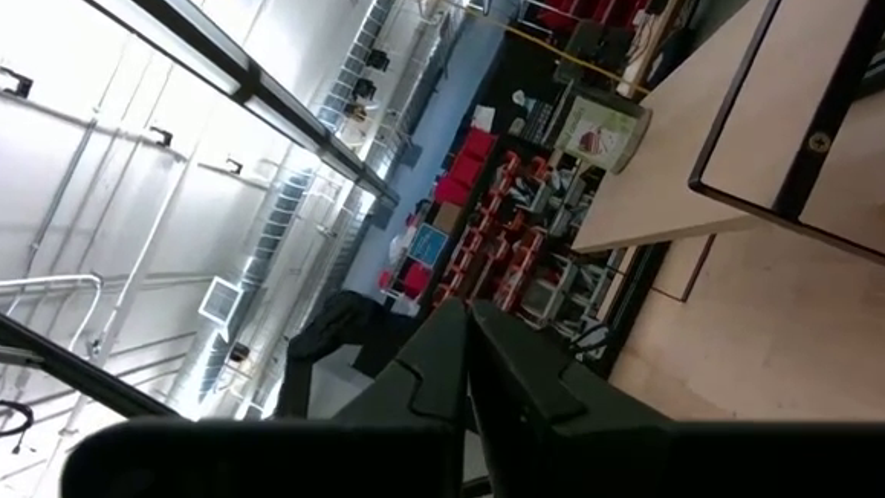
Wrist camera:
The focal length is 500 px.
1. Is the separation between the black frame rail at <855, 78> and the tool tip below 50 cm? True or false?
true
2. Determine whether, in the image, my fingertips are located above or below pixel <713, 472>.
above
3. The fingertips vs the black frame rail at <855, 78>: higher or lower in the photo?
lower
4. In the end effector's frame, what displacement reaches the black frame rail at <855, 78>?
right 17.9 cm, then up 4.5 cm, then forward 12.5 cm
